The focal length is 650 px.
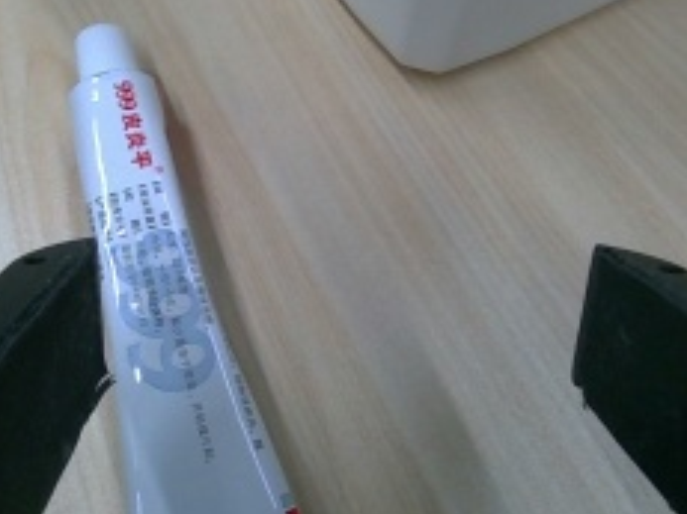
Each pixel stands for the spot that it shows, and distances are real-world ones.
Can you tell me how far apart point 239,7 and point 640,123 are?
0.107m

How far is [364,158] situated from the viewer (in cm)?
15.6

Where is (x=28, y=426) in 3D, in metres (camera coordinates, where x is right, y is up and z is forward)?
(-0.035, -0.019, 0.069)

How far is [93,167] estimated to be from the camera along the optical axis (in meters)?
0.128

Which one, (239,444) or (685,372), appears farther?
(239,444)

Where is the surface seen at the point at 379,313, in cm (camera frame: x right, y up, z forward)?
(0.7, -1.2, 14.2)

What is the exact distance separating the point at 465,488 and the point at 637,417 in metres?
0.051

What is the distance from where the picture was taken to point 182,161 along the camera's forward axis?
15.2cm

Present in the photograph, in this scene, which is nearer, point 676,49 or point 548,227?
point 548,227

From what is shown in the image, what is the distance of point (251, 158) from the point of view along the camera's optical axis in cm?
15.4

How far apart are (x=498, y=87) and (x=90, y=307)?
0.121 metres

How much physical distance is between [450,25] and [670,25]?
7.4cm

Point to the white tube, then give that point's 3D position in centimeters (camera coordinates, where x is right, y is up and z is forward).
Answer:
(159, 319), at (-3.5, -1.2, 11.9)

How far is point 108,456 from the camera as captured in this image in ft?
0.412

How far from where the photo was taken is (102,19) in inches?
6.56

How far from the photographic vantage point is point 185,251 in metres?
0.124

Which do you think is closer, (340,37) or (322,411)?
(322,411)

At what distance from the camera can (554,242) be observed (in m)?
0.152
